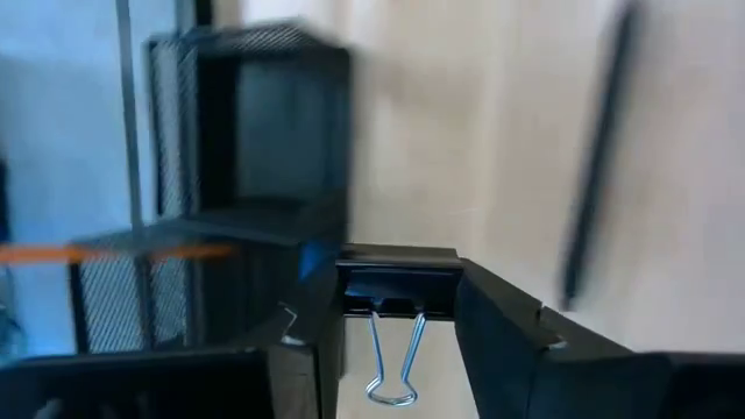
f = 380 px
* **remaining TCP advance to the orange pencil seen at (47,254):** 5.0 cm
* **tool tip to the organizer seen at (252,128) along axis:** 15.6 cm
* **L/R of the orange pencil seen at (47,254) w.r.t. gripper:** left
* **fingertip-to-black binder clip seen at (399,290) distance:** 1.4 cm
* **the organizer seen at (252,128) alignment move from the gripper's centerline:** left 9.2 cm; up 2.3 cm
